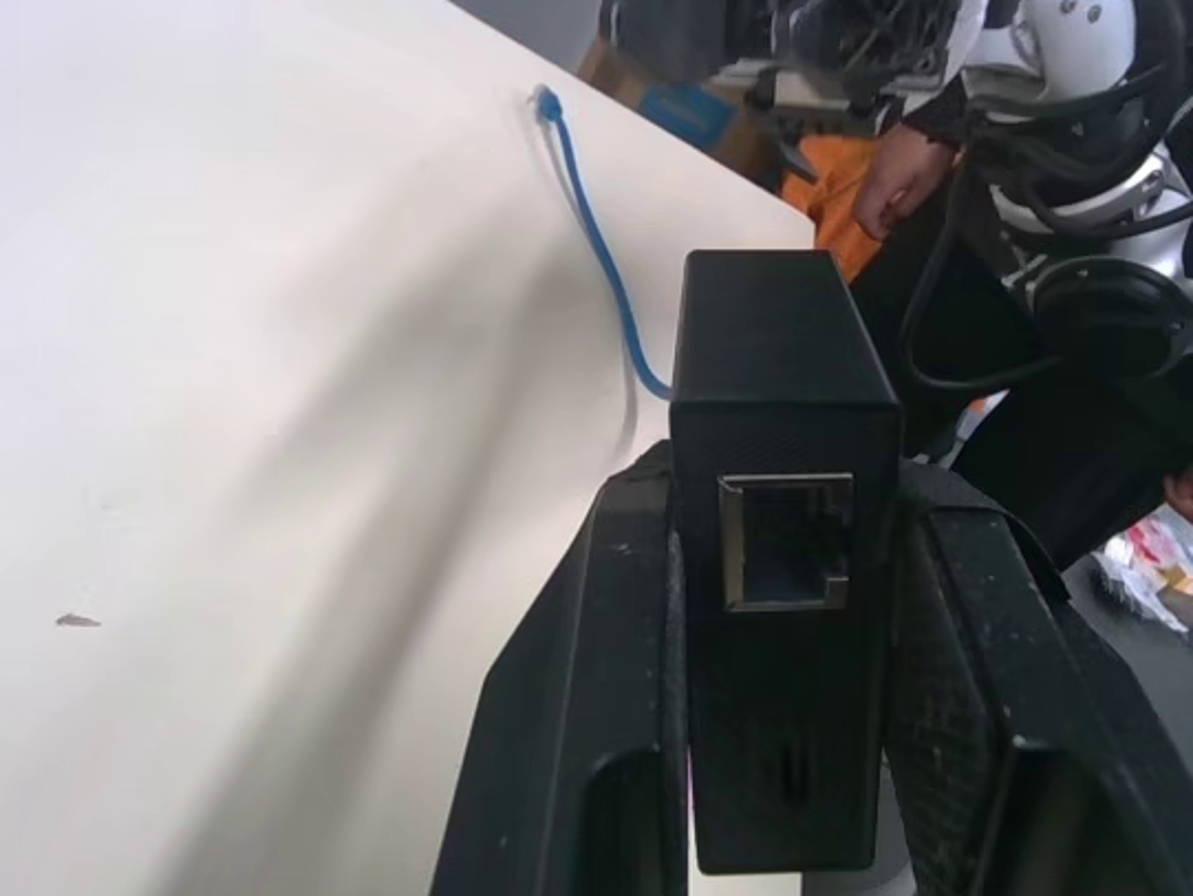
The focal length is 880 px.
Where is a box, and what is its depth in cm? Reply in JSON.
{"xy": [779, 532], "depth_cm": 7.9}
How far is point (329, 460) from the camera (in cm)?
22.6
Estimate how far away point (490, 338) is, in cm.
30.6
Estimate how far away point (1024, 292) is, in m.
0.38
